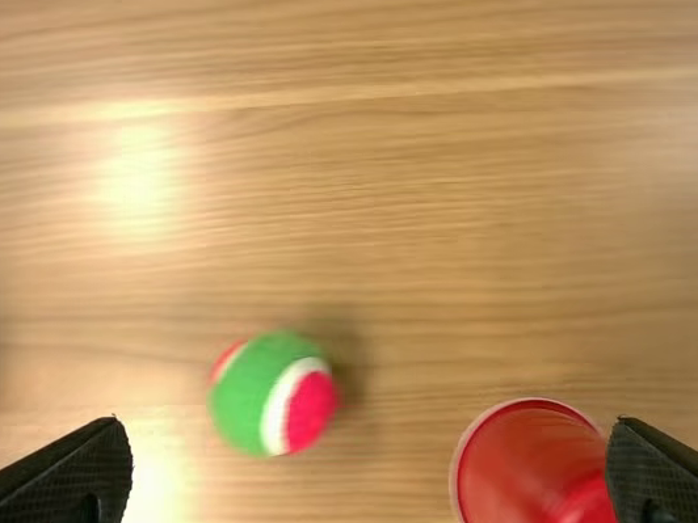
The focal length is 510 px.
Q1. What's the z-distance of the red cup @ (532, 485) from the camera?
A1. Maybe 208 millimeters.

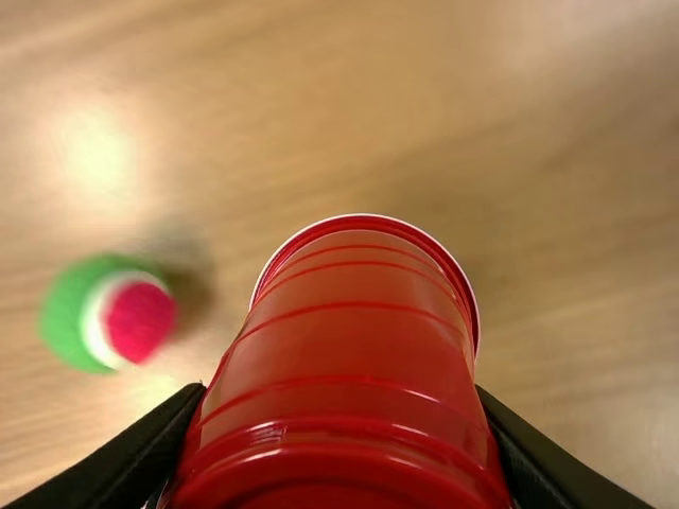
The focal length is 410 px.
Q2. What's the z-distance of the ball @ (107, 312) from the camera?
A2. Maybe 203 millimeters.

